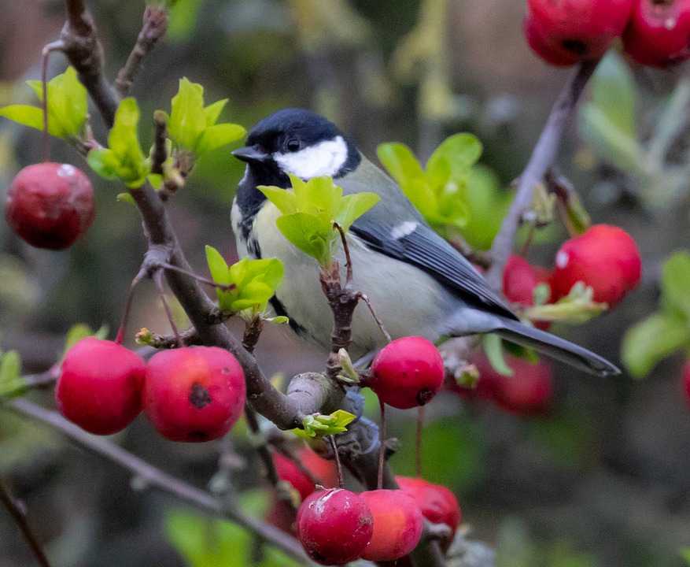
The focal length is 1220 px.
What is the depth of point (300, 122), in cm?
40.7
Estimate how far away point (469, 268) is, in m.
0.396
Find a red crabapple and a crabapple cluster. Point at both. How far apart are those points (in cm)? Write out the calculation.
Red crabapple: at (193, 393), depth ≈ 25.9 cm
Crabapple cluster: at (151, 389), depth ≈ 26.5 cm
Difference across the image ≈ 1.0 cm
Depth difference = 26.5 - 25.9 = 0.6 cm
Straight-line distance = √(difference across the image² + depth difference²) = √(1.0² + 0.6²) = 1.2 cm
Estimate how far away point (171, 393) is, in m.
0.260
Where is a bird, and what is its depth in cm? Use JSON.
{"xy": [376, 253], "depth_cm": 40.4}
